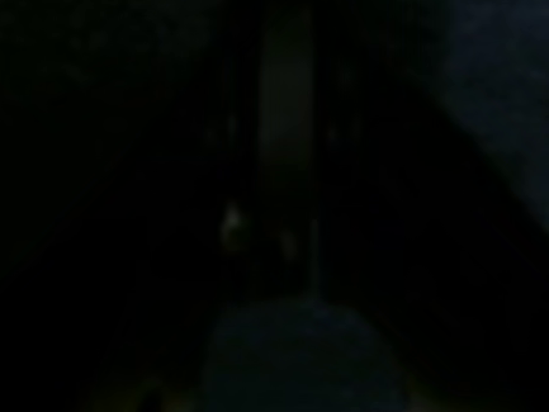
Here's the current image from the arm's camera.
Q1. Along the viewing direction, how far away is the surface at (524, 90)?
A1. Somewhere near 11.3 cm.

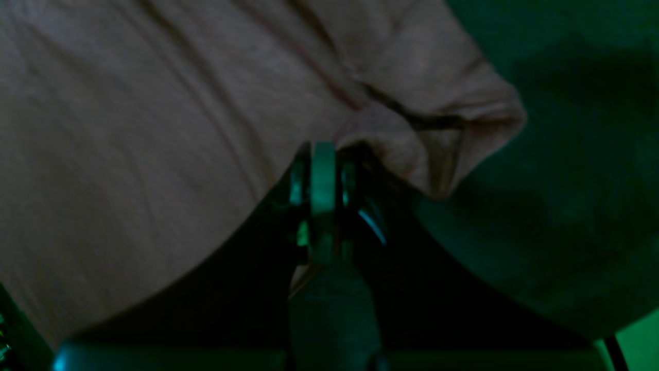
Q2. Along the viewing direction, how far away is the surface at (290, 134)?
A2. Somewhere near 15.1 cm.

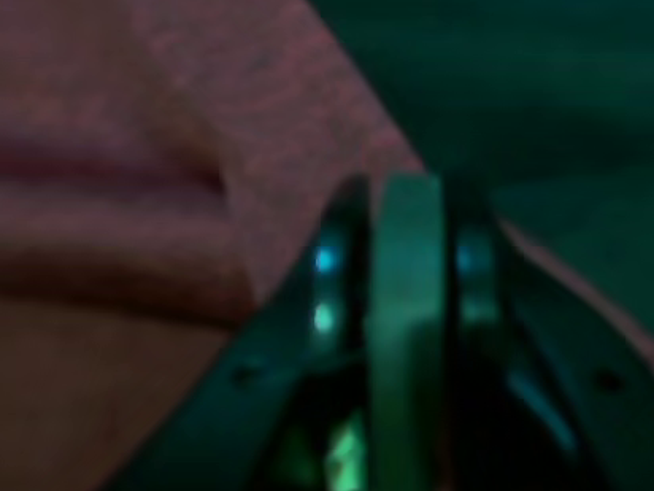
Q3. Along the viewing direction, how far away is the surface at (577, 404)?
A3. Somewhere near 7.3 cm.

